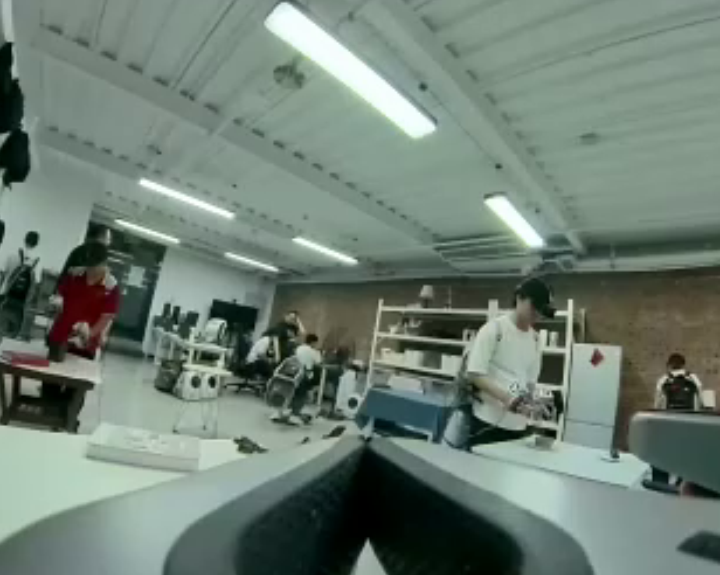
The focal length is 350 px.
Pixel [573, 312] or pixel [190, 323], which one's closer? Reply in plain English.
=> Pixel [573, 312], it seems.
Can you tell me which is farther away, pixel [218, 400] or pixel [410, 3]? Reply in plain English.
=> Pixel [218, 400] is further.
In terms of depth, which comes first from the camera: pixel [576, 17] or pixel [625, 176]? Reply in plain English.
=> Pixel [576, 17] is closer.
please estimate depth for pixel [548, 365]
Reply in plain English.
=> Approximately 12.2 feet.
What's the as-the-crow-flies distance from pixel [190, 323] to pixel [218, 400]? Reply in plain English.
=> Around 4.1 feet.
